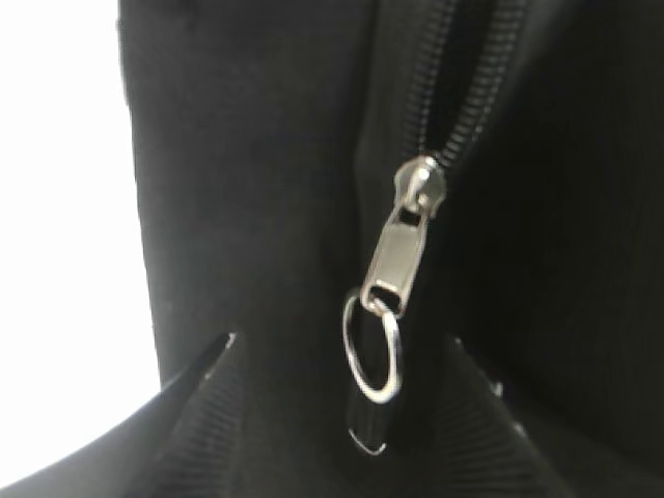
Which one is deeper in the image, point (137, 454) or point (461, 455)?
Point (461, 455)

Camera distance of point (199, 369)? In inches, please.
Approx. 3.8 inches

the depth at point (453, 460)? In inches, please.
Approx. 4.0 inches

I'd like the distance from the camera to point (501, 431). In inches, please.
Approx. 3.1 inches

